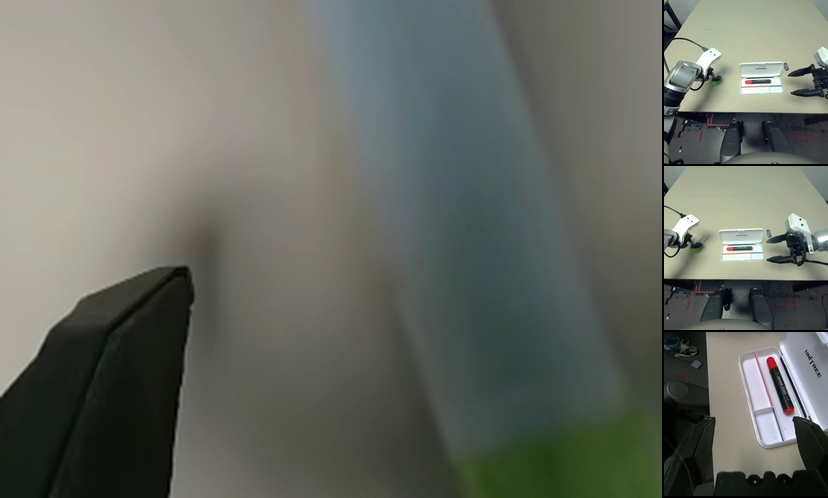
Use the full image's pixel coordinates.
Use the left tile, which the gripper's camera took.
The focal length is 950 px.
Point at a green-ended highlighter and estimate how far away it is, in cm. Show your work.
Location: (478, 230)
Edge pixels: (402, 306), (573, 245)
Span in pixels = √((573 - 402)² + (306 - 245)²) = 182 px
True span ≈ 2.6 cm
Depth = focal length · true span / span in pixels = 950 · 2.6 / 182 = 13.6 cm
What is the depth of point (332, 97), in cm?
13.5
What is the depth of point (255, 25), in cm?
13.6
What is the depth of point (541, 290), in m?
0.13
